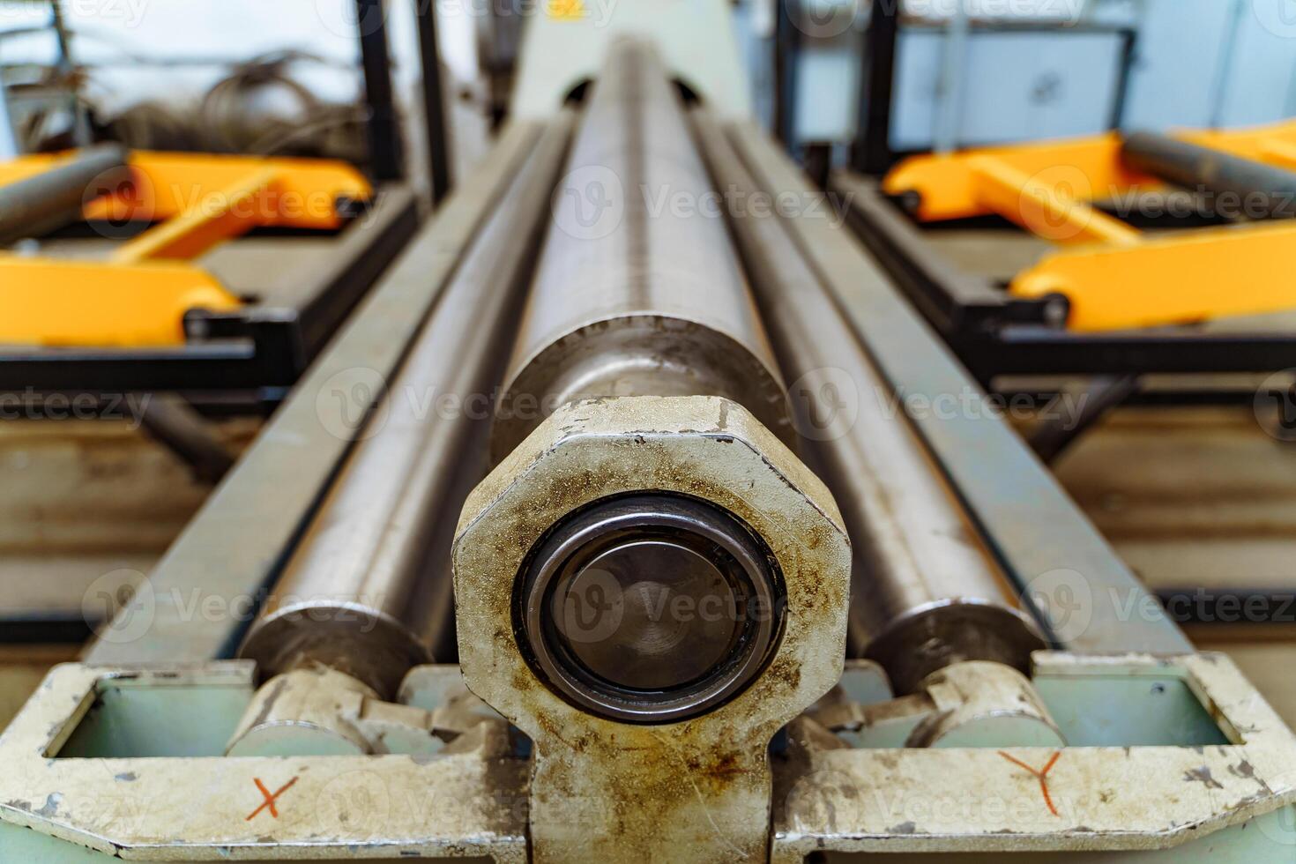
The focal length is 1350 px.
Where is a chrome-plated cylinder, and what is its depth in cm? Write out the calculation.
Pixel: (413, 471)
Opposite edges: (330, 662), (568, 113)
Span in pixels = √((568 − 330)² + (662 − 113)²) = 598 px
Physical span ≈ 62.1 cm
Depth = focal length × physical span / span in pixels = 1350 × 62.1 / 598 = 140.2 cm
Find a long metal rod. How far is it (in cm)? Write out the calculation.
Pixel: (874, 473)
Opposite edges: (699, 112), (967, 659)
Span in pixels = √((967 − 699)² + (659 − 112)²) = 609 px
Physical span ≈ 63.1 cm
Depth = focal length × physical span / span in pixels = 1350 × 63.1 / 609 = 139.9 cm
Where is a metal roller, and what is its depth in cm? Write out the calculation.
Pixel: (642, 346)
Opposite edges: (631, 40), (652, 719)
Span in pixels = √((652 − 631)² + (719 − 40)²) = 679 px
Physical span ≈ 55.1 cm
Depth = focal length × physical span / span in pixels = 1350 × 55.1 / 679 = 109.6 cm
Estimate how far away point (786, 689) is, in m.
0.91
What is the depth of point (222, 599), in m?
1.29
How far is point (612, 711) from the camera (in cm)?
90.9
